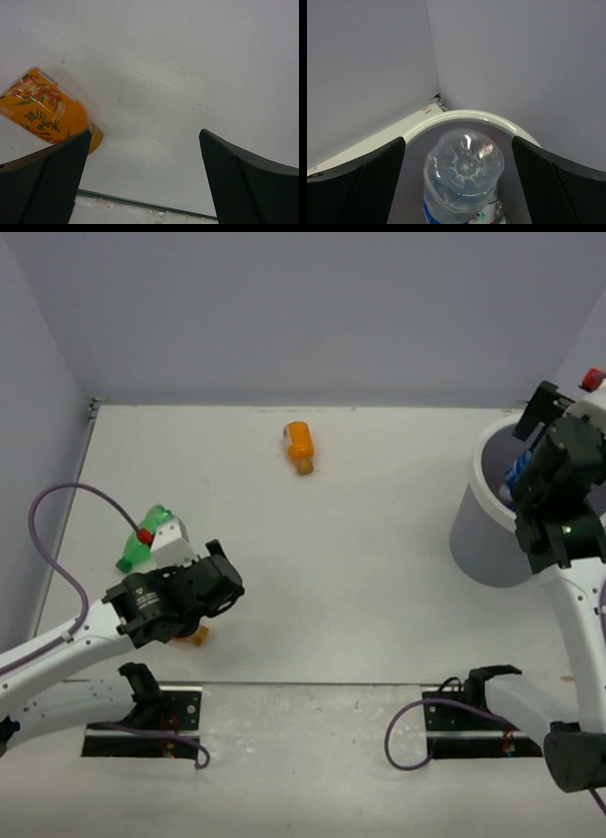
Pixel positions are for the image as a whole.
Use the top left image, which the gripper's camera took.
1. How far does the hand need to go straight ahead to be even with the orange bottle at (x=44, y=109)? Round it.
5 cm
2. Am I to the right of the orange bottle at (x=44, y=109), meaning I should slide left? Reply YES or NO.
YES
